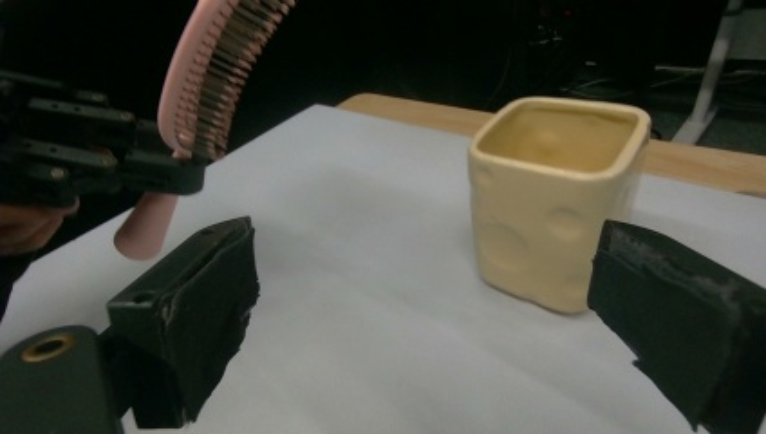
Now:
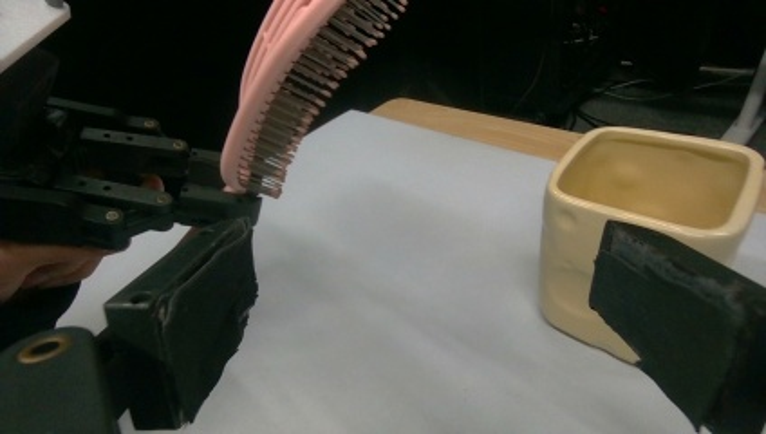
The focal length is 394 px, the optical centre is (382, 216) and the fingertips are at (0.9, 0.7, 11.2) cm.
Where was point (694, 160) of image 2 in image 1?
[599, 123]
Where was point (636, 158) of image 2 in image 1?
[554, 125]
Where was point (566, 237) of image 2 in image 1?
[486, 193]
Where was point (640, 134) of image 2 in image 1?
[555, 102]
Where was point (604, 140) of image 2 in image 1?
[525, 109]
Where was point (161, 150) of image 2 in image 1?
[109, 121]
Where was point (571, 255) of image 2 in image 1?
[494, 211]
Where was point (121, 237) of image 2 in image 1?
[68, 195]
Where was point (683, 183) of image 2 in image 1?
[593, 145]
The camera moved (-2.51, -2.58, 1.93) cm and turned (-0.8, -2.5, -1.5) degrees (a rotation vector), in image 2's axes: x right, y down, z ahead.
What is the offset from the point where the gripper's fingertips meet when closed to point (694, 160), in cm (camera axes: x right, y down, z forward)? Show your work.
In image 1: (599, 123)
Lens distortion: small
Without the rotation = (599, 123) rotated by (0.8, 2.5, 1.5) degrees = (625, 121)
Shift in x = 625 - 694 = -69 px
Pixels from centre = 625 - 382 = 243 px
Depth = (focal length · move right - pixels from centre · move ahead) / shift = (394 · (-2.51) - 243 · 1.93) / (-69) = (-988.94 - 468.99) / (-69) = -1457.93 / (-69) = 21.1 cm
Right of the camera ≈ 16.9 cm
Down from the camera ≈ -3.1 cm
From the fingertips = (right, down, depth) - fingertips = (16.9, -3.1, 21.1) - (0.9, 0.7, 11.2) = (16.0, -3.8, 9.9) cm
Between the fingers? no
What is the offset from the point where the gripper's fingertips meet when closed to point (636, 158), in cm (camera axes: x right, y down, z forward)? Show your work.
In image 1: (554, 125)
Lens distortion: small
Without the rotation = (554, 125) rotated by (0.8, 2.5, 1.5) degrees = (578, 122)
Shift in x = 578 - 636 = -58 px
Pixels from centre = 578 - 382 = 196 px
Depth = (focal length · move right - pixels from centre · move ahead) / shift = (394 · (-2.51) - 196 · 1.93) / (-58) = (-988.94 - 378.28) / (-58) = -1367.22 / (-58) = 23.6 cm
Right of the camera ≈ 15.4 cm
Down from the camera ≈ -3.5 cm
From the fingertips = (right, down, depth) - fingertips = (15.4, -3.5, 23.6) - (0.9, 0.7, 11.2) = (14.5, -4.2, 12.4) cm
Between the fingers? no
